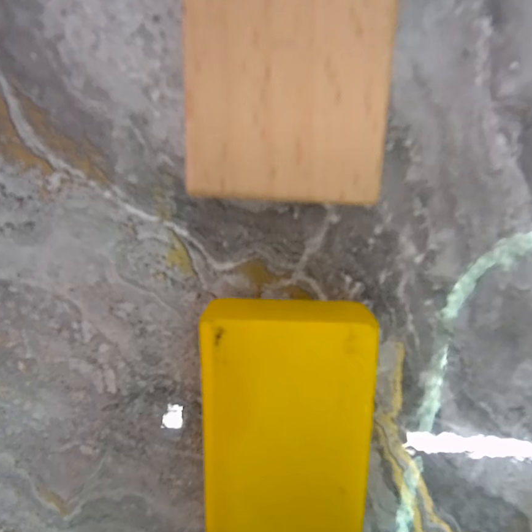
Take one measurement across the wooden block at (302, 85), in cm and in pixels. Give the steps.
Real size ≈ 2.9 cm
Endpoints: (184, 85), (390, 85)
Size in the image = 390 − 184 = 206 px
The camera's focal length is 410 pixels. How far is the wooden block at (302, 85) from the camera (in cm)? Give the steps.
Depth = focal length × real size ÷ size in the image = 410 × 2.9 ÷ 206 = 5.8 cm
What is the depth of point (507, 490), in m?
0.092
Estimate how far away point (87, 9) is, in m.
0.068
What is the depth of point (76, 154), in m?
0.075
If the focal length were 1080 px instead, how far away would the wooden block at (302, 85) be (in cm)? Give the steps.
Depth = focal length × real size ÷ size in the image = 1080 × 2.9 ÷ 206 = 15.2 cm
